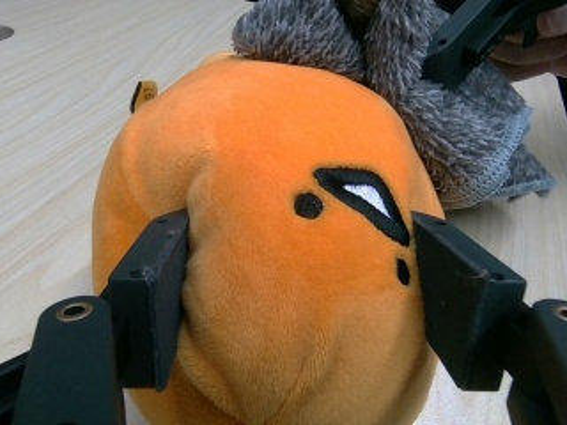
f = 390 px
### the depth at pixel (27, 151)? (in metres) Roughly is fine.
0.23

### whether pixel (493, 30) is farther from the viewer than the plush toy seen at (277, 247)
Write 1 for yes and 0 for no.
1

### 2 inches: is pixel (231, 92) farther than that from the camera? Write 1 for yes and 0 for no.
1

